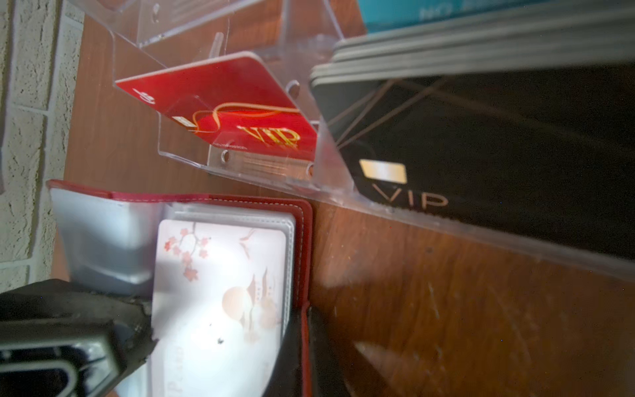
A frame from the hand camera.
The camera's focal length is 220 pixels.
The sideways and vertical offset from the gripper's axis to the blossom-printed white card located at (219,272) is four centimetres left and one centimetre up.
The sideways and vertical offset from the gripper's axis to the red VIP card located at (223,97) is two centimetres left and eight centimetres up.
